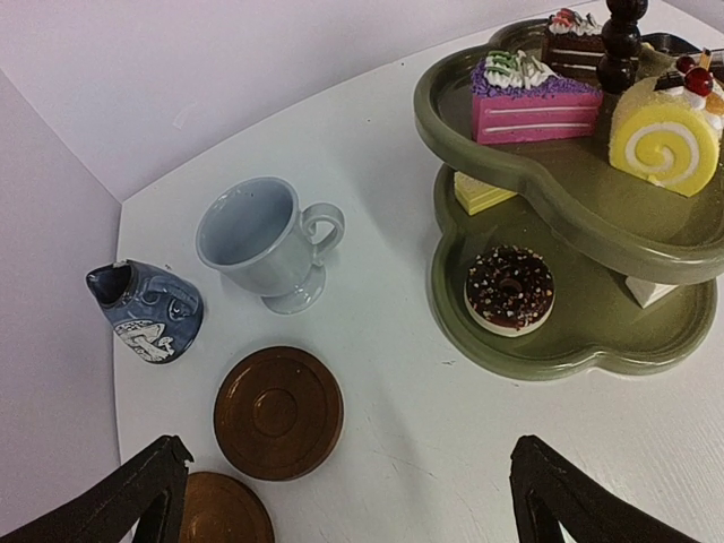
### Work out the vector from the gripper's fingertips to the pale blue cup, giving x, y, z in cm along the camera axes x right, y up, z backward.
(-8.3, 7.9, -23.6)

